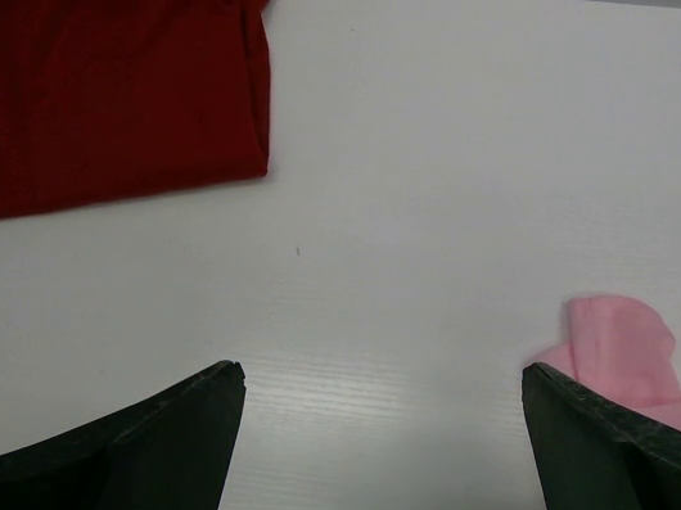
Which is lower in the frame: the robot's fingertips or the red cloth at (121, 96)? The robot's fingertips.
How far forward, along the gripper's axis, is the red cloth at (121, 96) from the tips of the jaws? 27.1 cm.
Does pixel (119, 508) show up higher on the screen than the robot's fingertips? No.
